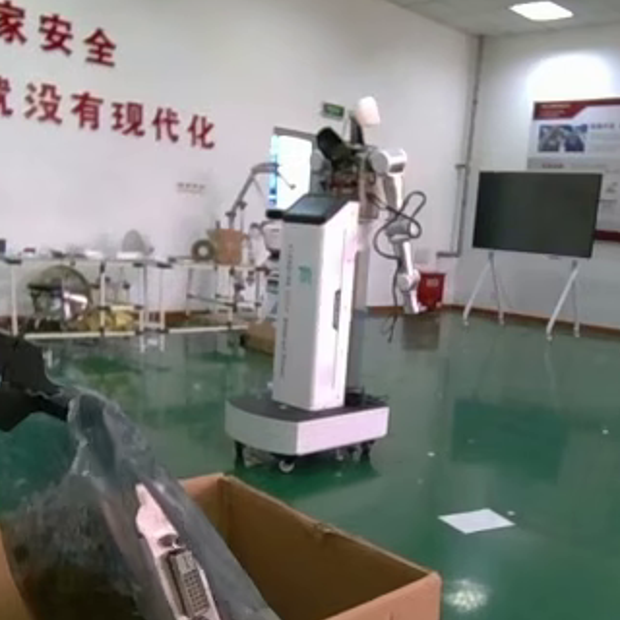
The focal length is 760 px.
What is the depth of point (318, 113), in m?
7.310
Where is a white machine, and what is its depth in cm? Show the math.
Pixel: (359, 212)
Edges: (292, 469), (386, 152)
Span in pixels = √((386 - 292)² + (469 - 152)²) = 331 px
Actual span ≈ 143.8 cm
Depth = focal length · actual span / span in pixels = 760 · 143.8 / 331 = 330.2 cm
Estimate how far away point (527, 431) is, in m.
4.418
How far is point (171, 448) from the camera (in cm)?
363.6
